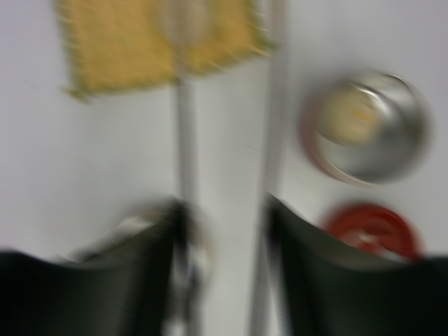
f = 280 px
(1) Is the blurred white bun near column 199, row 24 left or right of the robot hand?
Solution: Left.
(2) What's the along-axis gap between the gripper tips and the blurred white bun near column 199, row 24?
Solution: About 8.2 inches.
